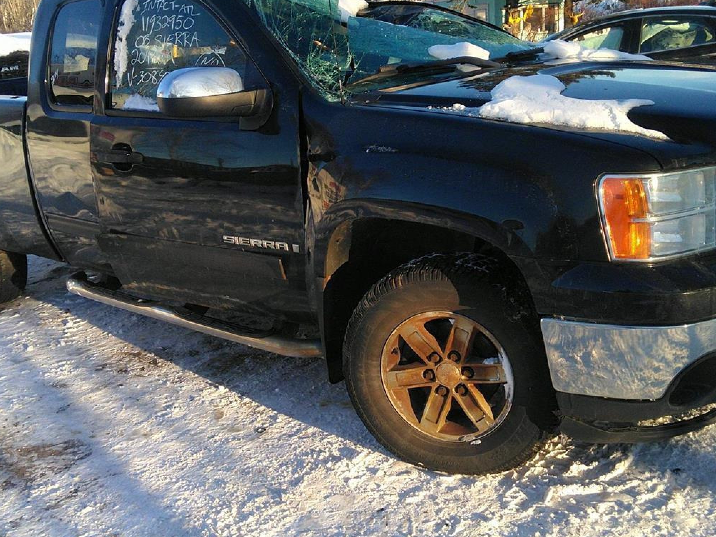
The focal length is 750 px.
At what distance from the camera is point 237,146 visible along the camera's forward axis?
309 cm

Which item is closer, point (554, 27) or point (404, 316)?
point (404, 316)

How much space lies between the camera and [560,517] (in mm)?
2584

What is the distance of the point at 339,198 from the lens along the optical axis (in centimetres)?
279

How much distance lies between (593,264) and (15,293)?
13.9 ft

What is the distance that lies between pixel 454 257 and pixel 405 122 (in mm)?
516

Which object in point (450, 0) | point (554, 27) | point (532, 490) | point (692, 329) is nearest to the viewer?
point (692, 329)

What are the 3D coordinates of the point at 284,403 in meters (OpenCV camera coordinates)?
(-0.35, 0.65, 3.58)

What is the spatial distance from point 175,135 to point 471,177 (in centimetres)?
147

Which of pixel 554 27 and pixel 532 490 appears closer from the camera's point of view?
pixel 532 490

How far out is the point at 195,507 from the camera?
2.80m

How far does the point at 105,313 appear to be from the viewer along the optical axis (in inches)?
198

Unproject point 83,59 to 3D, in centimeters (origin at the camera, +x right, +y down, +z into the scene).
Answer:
(-138, -106, 379)

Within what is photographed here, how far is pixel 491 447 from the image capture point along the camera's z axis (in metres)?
2.74

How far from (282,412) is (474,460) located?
1.06 meters

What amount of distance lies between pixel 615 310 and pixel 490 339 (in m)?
0.51

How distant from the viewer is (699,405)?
2399 millimetres

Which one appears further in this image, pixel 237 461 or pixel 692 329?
pixel 237 461

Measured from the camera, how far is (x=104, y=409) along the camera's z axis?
12.1 ft

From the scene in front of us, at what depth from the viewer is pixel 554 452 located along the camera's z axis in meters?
2.97

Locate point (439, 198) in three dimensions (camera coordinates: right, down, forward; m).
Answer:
(0.28, -0.24, 2.53)

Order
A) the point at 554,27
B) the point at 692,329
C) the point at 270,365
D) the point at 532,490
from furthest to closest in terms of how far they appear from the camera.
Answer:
the point at 554,27 → the point at 270,365 → the point at 532,490 → the point at 692,329

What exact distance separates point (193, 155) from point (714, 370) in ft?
7.22
